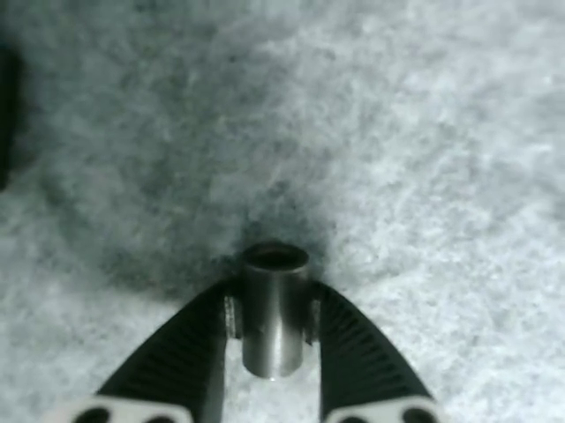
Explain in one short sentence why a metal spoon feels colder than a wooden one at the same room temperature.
Metal conducts heat away from your hand faster than wood does.
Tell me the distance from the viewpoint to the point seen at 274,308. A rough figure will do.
About 11cm.
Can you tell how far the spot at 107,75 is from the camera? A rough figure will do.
It's roughly 9cm from the lens.
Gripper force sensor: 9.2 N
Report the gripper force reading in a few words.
9.2 N
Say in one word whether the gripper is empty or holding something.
Holding
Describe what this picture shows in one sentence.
A gripper with two black fingers holds a shiny metal cylinder with a hollow top against a mottled grey background, with part of a dark object at the left edge.
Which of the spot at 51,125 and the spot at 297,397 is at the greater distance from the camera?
I think the spot at 297,397.
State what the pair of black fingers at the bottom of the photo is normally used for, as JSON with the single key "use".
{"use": "gripping objects"}
